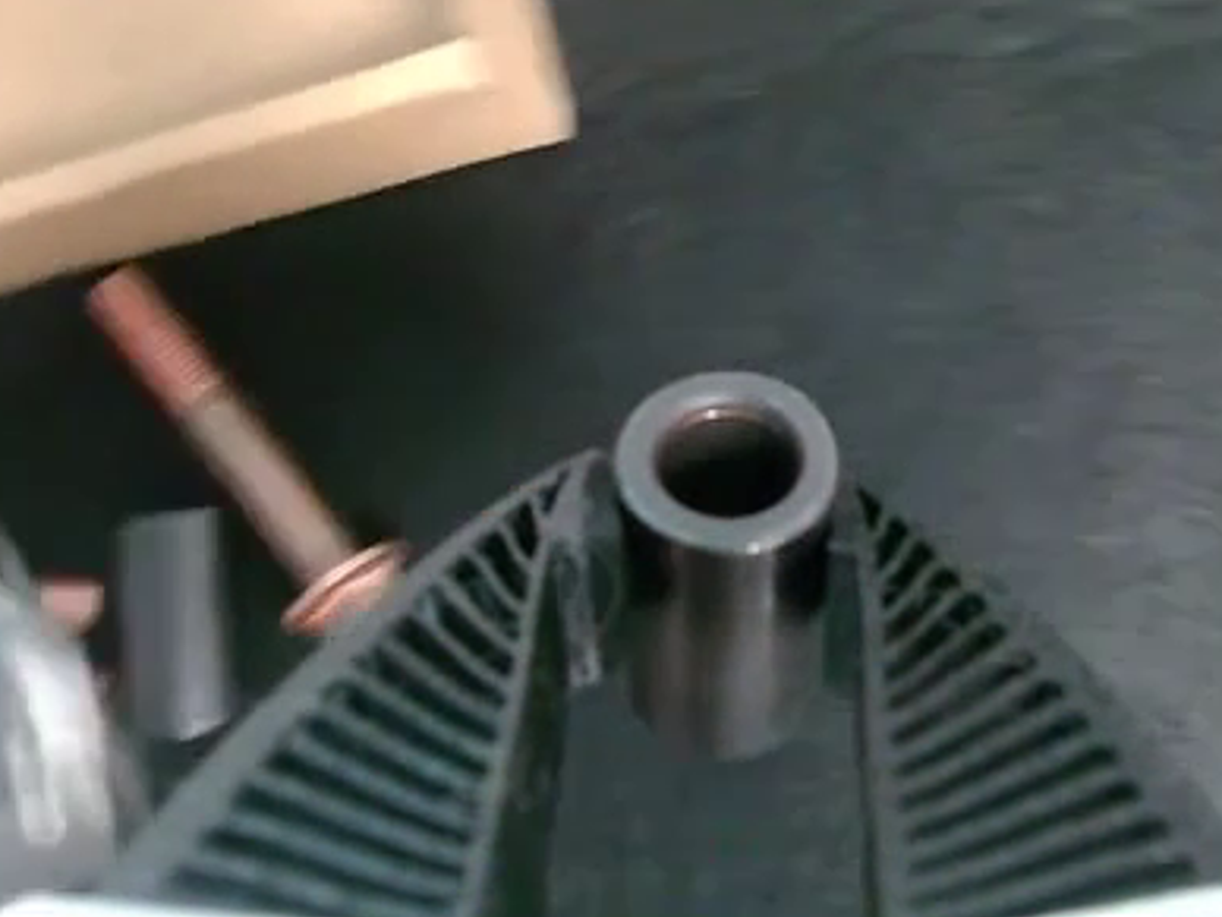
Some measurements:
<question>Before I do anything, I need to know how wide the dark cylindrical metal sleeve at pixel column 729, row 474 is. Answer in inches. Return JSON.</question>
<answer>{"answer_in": 0.7}</answer>
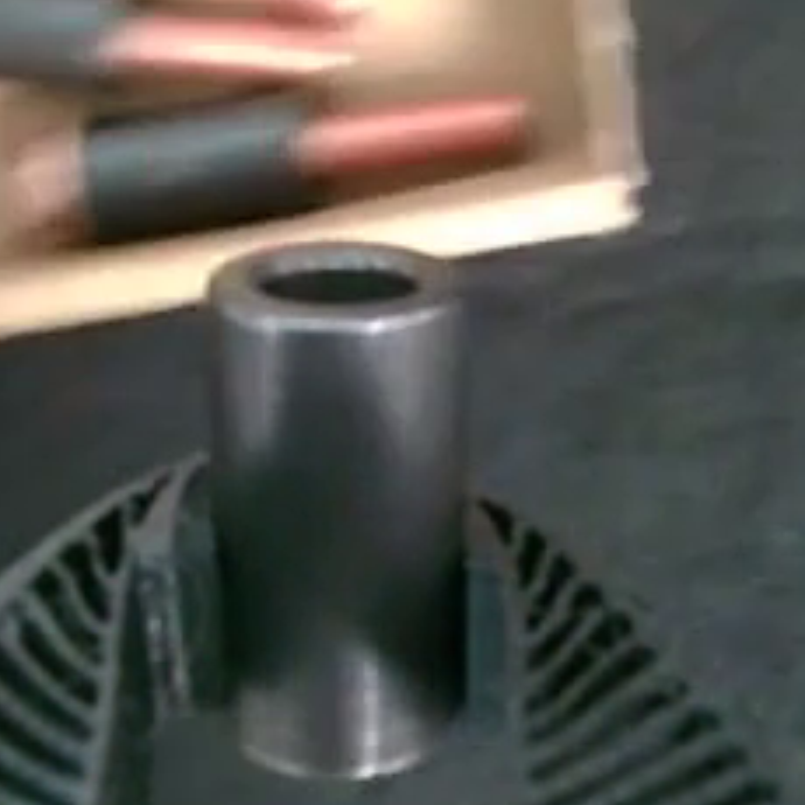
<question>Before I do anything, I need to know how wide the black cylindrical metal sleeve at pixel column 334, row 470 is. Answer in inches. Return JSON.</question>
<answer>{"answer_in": 0.8}</answer>
